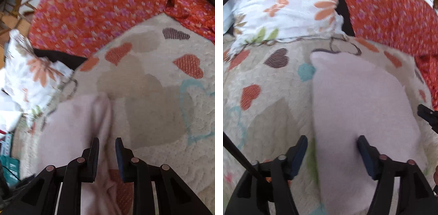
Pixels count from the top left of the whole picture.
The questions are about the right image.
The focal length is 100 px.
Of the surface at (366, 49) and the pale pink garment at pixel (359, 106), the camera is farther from the surface at (366, 49).
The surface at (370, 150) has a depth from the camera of 86 mm.
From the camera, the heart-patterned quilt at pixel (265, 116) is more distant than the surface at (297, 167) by 82 mm.
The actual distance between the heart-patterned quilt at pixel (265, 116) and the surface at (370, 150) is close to 173 mm.
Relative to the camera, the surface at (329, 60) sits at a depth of 197 mm.
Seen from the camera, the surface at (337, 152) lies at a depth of 117 mm.
